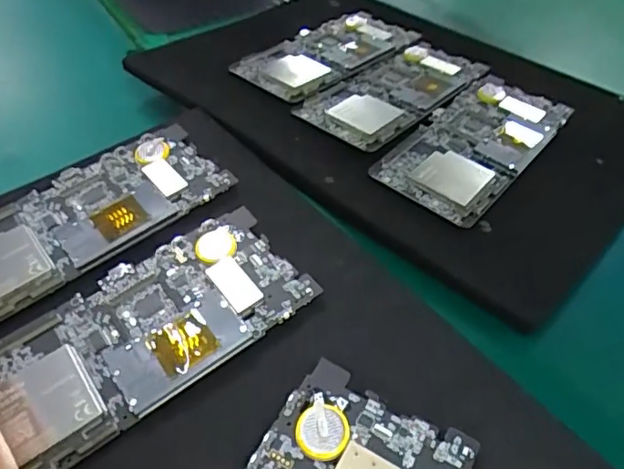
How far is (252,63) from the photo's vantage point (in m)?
0.406

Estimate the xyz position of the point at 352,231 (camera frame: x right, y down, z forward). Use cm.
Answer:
(2.3, -0.2, 31.4)

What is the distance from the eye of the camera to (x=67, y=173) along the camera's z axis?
1.026ft

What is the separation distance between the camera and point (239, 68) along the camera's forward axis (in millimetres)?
404

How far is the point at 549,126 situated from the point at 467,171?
83mm

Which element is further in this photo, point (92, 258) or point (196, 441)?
point (92, 258)

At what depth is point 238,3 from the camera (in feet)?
1.634

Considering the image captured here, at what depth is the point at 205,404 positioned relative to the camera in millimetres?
231

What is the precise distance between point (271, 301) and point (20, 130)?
1.896 ft

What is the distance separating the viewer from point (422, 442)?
0.686 feet

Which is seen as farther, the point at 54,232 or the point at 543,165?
the point at 543,165

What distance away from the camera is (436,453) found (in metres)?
0.206

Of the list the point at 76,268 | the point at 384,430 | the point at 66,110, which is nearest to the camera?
the point at 384,430

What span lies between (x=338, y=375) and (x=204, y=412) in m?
0.058

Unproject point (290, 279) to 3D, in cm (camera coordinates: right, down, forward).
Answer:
(-1.0, 2.1, 26.1)

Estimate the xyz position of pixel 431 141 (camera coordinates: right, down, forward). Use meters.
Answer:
(0.077, -0.060, 0.355)

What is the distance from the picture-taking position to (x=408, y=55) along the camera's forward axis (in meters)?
0.422

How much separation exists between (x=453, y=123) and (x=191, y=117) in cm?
17.3

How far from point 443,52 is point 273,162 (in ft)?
0.591

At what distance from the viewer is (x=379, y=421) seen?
0.701 feet

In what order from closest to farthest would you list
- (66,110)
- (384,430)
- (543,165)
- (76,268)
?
(384,430) < (76,268) < (543,165) < (66,110)

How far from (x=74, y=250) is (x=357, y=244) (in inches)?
5.84

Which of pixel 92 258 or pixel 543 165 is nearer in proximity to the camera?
pixel 92 258
